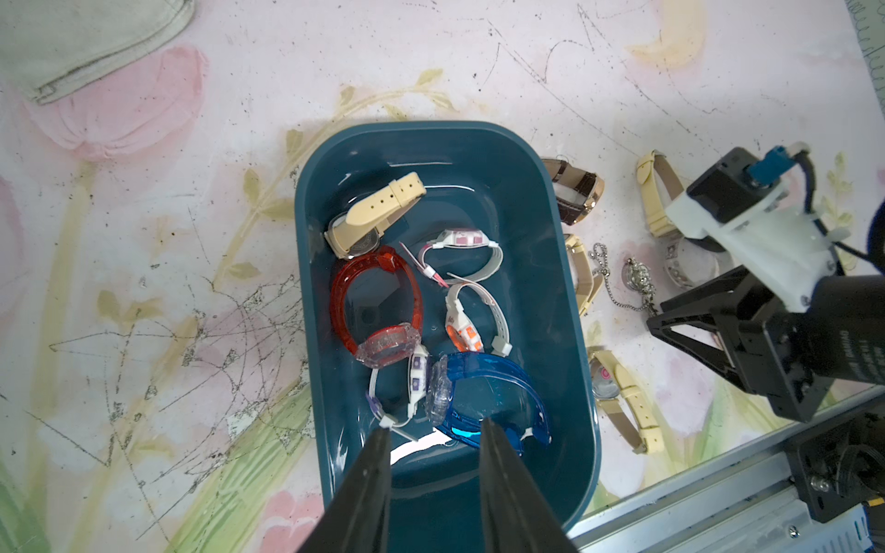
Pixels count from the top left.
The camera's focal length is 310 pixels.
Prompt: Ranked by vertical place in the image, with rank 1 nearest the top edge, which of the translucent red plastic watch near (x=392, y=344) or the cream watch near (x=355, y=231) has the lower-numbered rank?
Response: the cream watch

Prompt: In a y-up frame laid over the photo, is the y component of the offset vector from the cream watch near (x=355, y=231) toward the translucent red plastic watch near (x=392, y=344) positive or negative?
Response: negative

